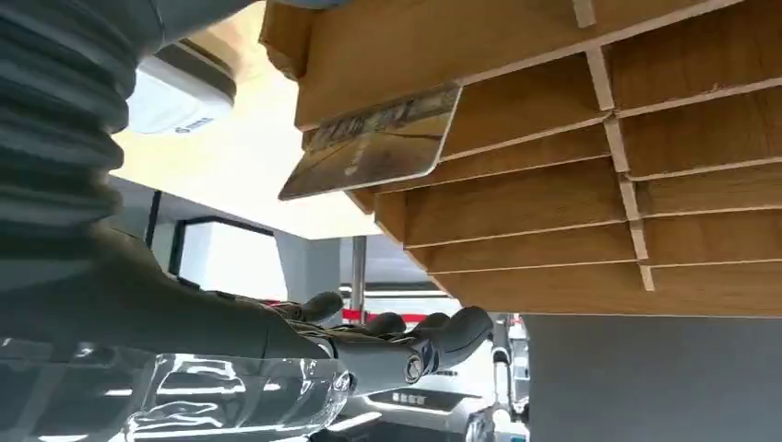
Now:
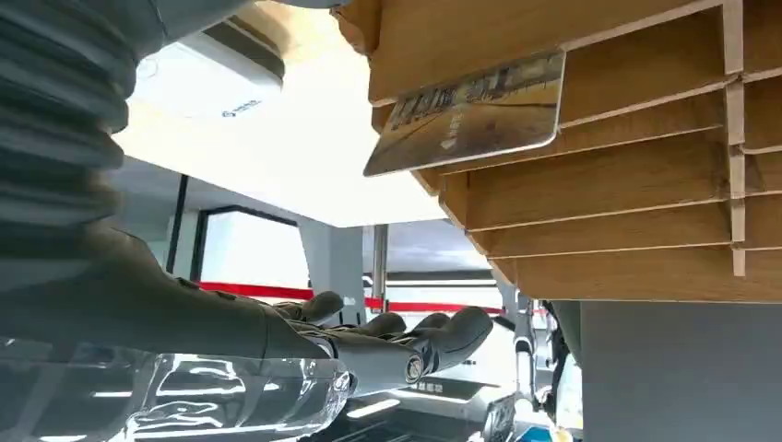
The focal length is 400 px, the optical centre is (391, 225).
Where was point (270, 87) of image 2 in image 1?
[220, 106]
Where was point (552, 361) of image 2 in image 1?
[528, 371]
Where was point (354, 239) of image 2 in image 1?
[331, 250]
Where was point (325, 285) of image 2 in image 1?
[302, 296]
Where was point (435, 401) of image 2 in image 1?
[417, 413]
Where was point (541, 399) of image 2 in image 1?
[518, 409]
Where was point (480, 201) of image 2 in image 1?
[416, 219]
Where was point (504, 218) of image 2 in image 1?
[437, 236]
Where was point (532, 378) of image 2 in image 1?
[510, 389]
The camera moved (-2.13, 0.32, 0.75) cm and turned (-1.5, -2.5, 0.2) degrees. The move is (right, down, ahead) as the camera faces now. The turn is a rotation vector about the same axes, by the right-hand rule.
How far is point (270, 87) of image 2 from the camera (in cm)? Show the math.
Match in image 1: (220, 106)
Lens distortion: small
Without the rotation = (220, 106) rotated by (1.5, 2.5, -0.2) degrees = (239, 97)
Parallax in x = 239 - 270 = -31 px
Pixels from centre = 239 - 391 = -152 px
Depth = (focal length · move right - pixels from centre · move ahead) / parallax = (400 · (-2.13) - (-152) · 0.75) / (-31) = (-852 - (-114)) / (-31) = -738 / (-31) = 23.8 cm
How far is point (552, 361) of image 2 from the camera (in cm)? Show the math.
Match in image 1: (528, 371)
Lens distortion: small
Without the rotation = (528, 371) rotated by (1.5, 2.5, -0.2) degrees = (547, 361)
Parallax in x = 547 - 552 = -5 px, too small to triangulate
Estimated depth ≈ 197.5 cm
